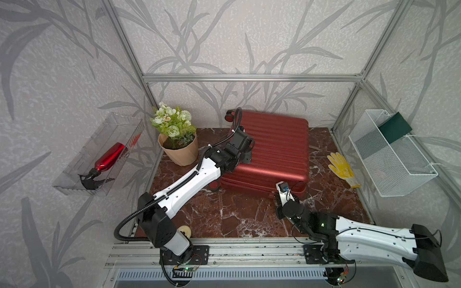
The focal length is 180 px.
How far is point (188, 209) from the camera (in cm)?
87.8
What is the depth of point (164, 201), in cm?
43.2
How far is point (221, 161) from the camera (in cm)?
52.1
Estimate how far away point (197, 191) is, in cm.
49.8
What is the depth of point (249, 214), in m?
0.867
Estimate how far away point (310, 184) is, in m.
0.966
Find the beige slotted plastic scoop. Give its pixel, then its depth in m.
(313, 140), 1.178 m
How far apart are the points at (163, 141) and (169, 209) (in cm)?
65.2
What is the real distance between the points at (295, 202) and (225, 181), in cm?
35.7
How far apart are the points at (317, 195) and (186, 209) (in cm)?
67.6
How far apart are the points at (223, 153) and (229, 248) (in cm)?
49.0
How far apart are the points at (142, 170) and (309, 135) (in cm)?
106.6
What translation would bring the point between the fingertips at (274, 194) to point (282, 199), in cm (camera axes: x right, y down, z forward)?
1.1, -1.0, -10.6
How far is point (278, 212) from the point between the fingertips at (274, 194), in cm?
10.9
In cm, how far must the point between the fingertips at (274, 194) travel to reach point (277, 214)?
11.1
